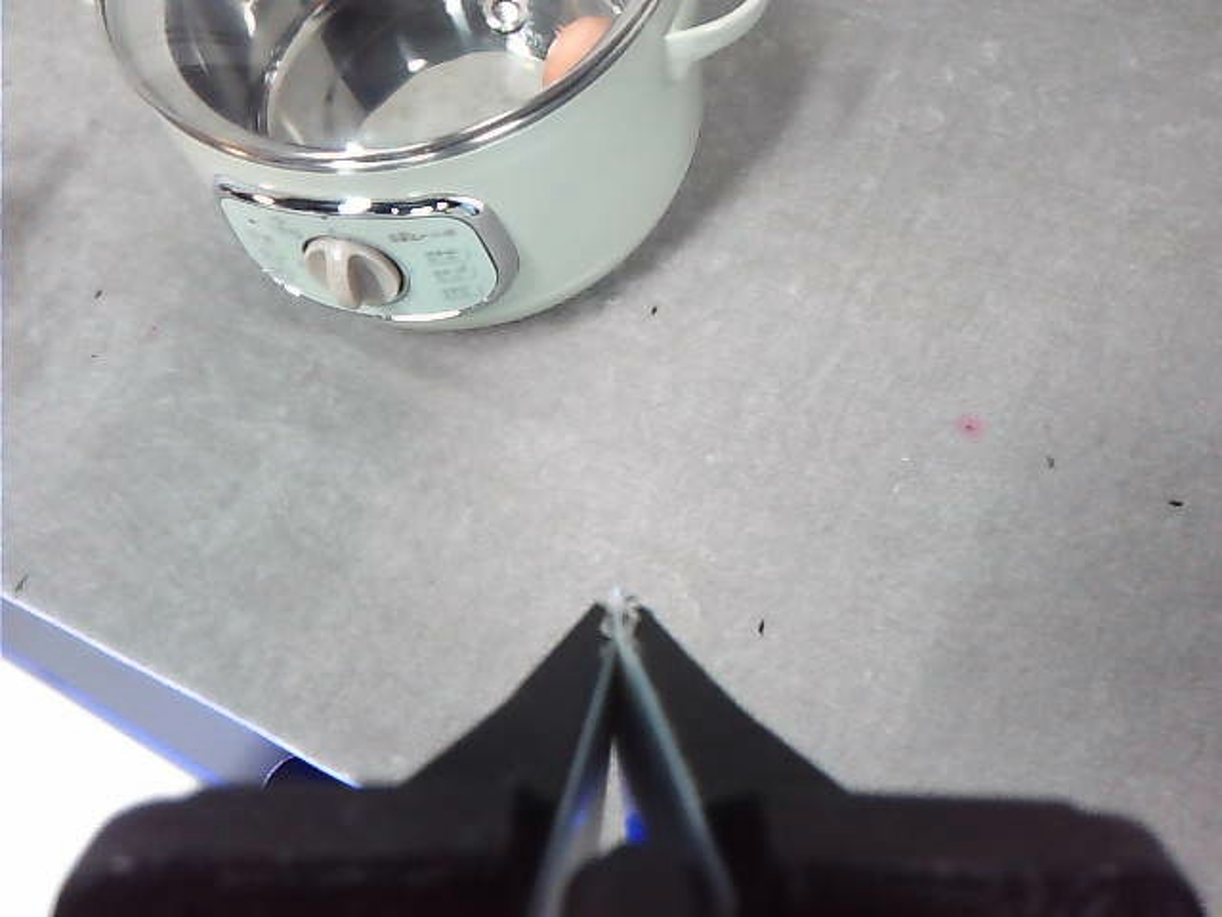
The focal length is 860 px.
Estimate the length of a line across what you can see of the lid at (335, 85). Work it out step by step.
True size ≈ 18.1 cm
Endpoints: (136, 85), (585, 85)
Size in pixels = 585 - 136 = 449 px
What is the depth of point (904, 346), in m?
0.41
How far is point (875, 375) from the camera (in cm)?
40.7
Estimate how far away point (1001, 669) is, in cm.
35.5
